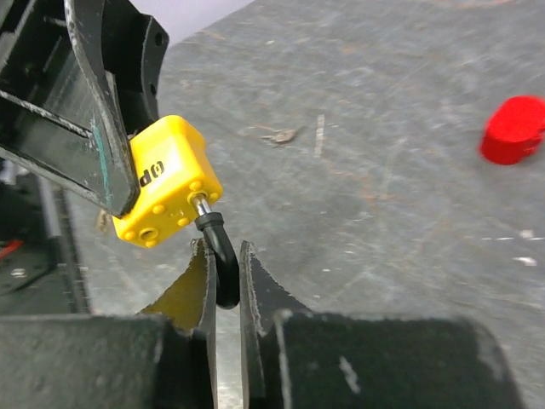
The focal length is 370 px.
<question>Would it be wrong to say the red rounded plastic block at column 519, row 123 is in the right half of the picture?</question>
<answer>No</answer>
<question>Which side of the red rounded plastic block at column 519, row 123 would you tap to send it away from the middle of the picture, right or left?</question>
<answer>Left</answer>
